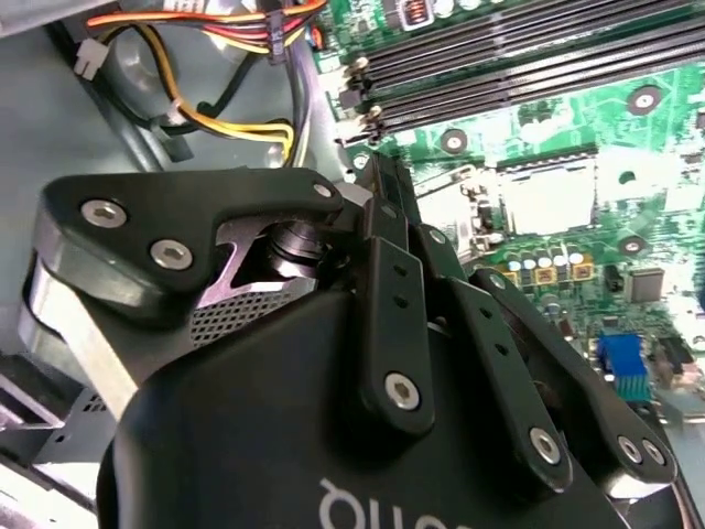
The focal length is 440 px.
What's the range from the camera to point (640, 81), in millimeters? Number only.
169
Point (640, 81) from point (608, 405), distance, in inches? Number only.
5.4
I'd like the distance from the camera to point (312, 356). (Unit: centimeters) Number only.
7.5
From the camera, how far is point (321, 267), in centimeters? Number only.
12.1
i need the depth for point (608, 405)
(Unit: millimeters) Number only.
99
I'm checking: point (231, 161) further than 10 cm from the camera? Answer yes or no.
yes
